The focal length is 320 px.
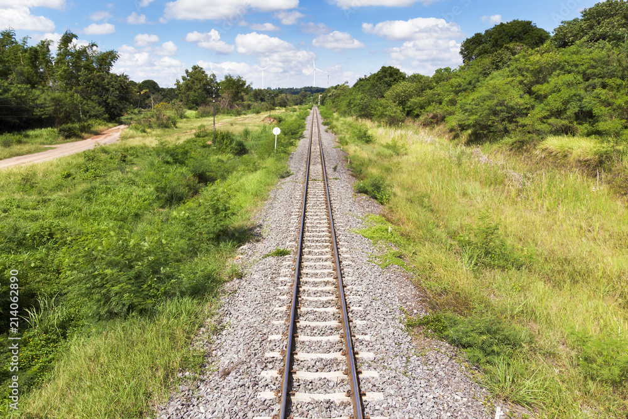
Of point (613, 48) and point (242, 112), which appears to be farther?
point (242, 112)

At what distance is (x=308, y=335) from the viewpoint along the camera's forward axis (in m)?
5.04

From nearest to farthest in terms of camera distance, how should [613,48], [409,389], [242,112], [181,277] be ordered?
1. [409,389]
2. [181,277]
3. [613,48]
4. [242,112]

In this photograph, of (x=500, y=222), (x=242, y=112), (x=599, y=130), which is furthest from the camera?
(x=242, y=112)

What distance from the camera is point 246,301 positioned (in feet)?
19.6

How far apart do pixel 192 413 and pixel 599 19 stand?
117ft

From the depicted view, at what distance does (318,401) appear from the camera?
391 centimetres

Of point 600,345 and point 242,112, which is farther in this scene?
point 242,112

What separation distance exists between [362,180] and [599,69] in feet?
43.6

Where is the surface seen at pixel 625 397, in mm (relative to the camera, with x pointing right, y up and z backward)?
(3755, -2274, -3846)

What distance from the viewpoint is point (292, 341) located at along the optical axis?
489 centimetres

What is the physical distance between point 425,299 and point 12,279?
25.2ft

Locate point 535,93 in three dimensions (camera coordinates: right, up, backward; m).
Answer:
(12.78, 6.65, -18.34)

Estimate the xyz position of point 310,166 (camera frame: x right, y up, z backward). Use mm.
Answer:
(-198, 2446, -18250)

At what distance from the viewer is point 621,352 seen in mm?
4070

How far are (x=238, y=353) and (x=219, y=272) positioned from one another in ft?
8.94

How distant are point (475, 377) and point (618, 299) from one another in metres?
3.49

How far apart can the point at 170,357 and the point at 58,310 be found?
296 centimetres

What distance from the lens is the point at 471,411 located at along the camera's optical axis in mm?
3752

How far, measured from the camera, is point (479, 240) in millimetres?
7375

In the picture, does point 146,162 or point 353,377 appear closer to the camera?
point 353,377

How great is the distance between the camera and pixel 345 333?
496 cm

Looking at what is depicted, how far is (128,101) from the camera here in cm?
4834
